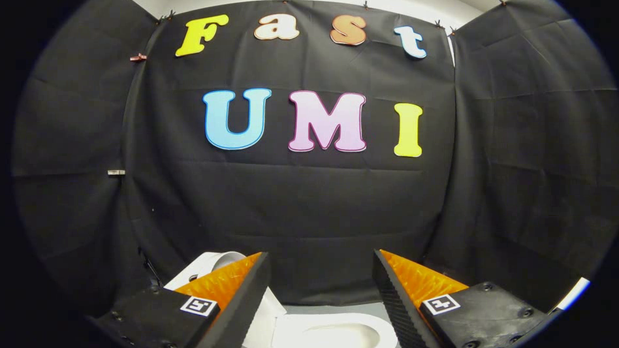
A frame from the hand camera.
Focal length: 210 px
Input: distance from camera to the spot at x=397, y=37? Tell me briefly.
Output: Around 97.8cm.
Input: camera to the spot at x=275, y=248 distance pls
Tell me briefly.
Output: The camera is 97.1cm from the spot at x=275, y=248.
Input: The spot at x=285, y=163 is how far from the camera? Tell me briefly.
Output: About 93.7cm from the camera.
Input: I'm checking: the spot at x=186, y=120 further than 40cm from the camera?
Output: yes
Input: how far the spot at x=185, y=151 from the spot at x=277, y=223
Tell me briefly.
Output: About 59.3cm.
